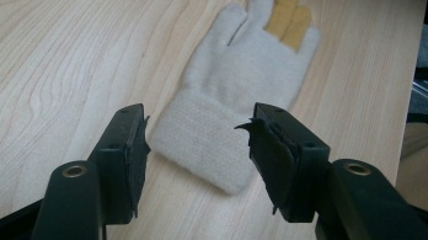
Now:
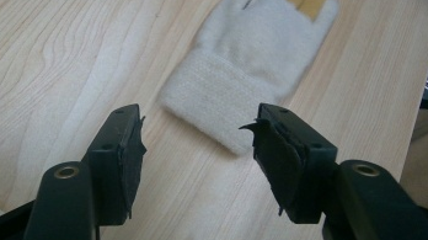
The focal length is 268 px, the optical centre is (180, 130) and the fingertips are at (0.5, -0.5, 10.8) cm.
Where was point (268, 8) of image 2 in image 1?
[252, 43]
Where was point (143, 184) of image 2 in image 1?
[139, 231]
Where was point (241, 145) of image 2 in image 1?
[235, 186]
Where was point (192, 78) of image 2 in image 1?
[182, 120]
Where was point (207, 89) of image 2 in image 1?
[197, 130]
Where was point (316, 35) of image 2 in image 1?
[301, 65]
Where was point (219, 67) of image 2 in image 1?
[208, 107]
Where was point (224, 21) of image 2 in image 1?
[210, 59]
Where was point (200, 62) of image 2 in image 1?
[188, 104]
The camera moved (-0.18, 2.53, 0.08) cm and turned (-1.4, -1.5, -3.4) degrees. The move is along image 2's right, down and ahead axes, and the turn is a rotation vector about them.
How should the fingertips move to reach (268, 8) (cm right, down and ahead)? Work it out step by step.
Match in image 1: (252, 43)
Lens distortion: small
Without the rotation = (252, 43) rotated by (1.4, 1.5, 3.4) degrees = (266, 40)
Parallax in y = 40 - 8 = 32 px
Pixels from centre = 40 - 130 = -90 px
Depth = (focal length * move down - pixels from centre * move ahead) / parallax = (268 * 2.53 - (-90) * 0.08) / 32 = (678.04 - (-7.2)) / 32 = 685.24 / 32 = 21.4 cm
Right of the camera ≈ 7.1 cm
Down from the camera ≈ -9.9 cm
From the fingertips = (right, down, depth) - fingertips = (7.1, -9.9, 21.4) - (0.5, -0.5, 10.8) = (6.6, -9.4, 10.6) cm
Would the fingertips close on that exact spot? no
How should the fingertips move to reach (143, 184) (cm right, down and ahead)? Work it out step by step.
Match in image 1: (139, 231)
Lens distortion: small
Without the rotation = (139, 231) rotated by (1.4, 1.5, 3.4) degrees = (141, 221)
Parallax in y = 221 - 184 = 37 px
Pixels from centre = 221 - 130 = 91 px
Depth = (focal length * move down - pixels from centre * move ahead) / parallax = (268 * 2.53 - 91 * 0.08) / 37 = (678.04 - 7.28) / 37 = 670.76 / 37 = 18.1 cm
Right of the camera = (x - centre x) * depth / focal length = (143 - 180) * 18.1 / 268 = -2.5 cm
Down from the camera = (y - centre y) * depth / focal length = (184 - 130) * 18.1 / 268 = 3.6 cm
From the fingertips = (right, down, depth) - fingertips = (-2.5, 3.6, 18.1) - (0.5, -0.5, 10.8) = (-3.0, 4.1, 7.3) cm
Would the fingertips close on that exact spot? no
